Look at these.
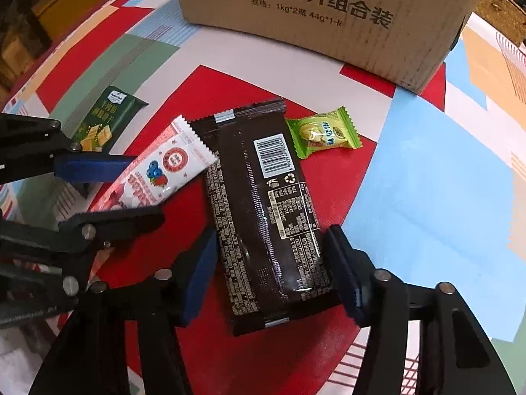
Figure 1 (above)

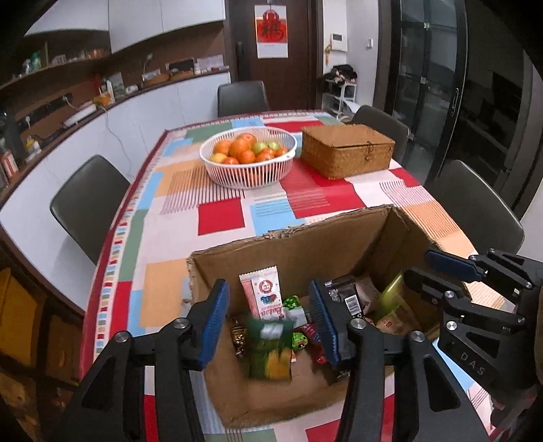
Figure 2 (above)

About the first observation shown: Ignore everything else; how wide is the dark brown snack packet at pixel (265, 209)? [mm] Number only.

49

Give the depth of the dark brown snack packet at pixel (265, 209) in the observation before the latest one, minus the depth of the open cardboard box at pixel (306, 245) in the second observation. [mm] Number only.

-93

